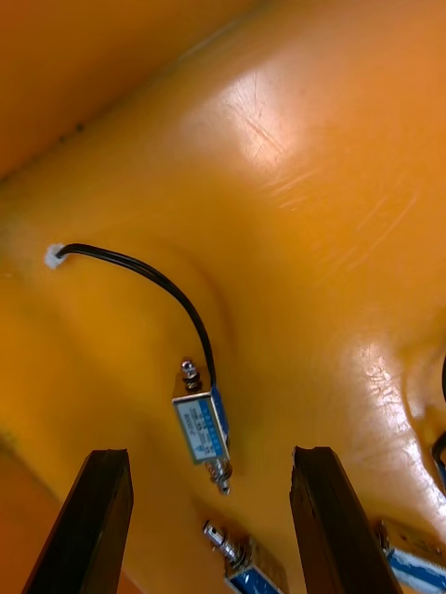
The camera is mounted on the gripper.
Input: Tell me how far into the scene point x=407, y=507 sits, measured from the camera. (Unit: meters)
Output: I'd estimate 0.151 meters.
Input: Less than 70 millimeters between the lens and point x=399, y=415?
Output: no
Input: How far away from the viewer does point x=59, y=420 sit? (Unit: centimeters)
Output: Its depth is about 14.0 centimeters.
